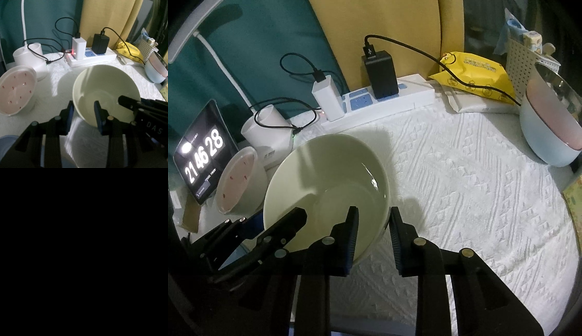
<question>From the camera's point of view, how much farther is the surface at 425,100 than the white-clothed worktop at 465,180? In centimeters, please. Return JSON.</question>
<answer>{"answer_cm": 7}</answer>
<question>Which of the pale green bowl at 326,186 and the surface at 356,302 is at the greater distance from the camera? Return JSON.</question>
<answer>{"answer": "pale green bowl at 326,186"}</answer>
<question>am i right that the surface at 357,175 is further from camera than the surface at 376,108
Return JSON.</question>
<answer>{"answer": false}</answer>
